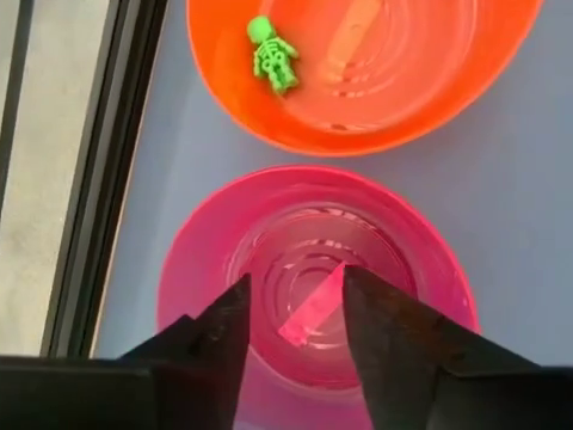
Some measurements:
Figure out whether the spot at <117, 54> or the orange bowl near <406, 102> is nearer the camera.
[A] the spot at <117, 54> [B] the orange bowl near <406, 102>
B
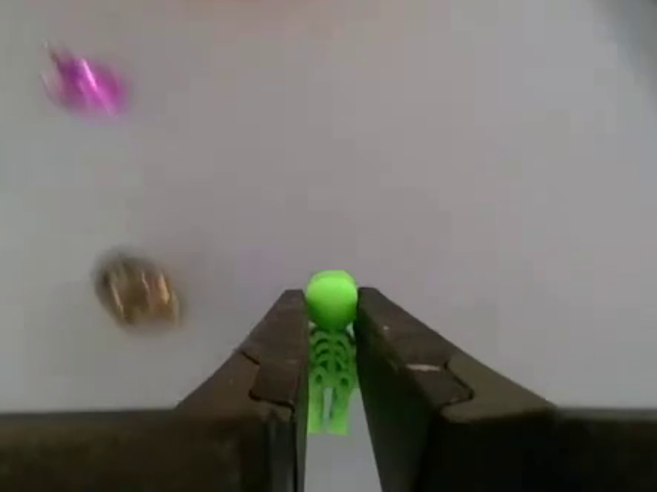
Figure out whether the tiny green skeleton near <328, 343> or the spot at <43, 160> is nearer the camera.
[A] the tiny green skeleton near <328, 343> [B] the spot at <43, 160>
A
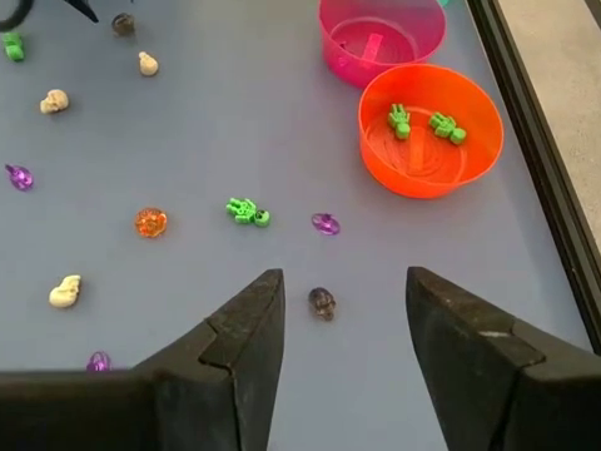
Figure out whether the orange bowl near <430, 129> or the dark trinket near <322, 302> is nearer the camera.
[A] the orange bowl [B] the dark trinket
B
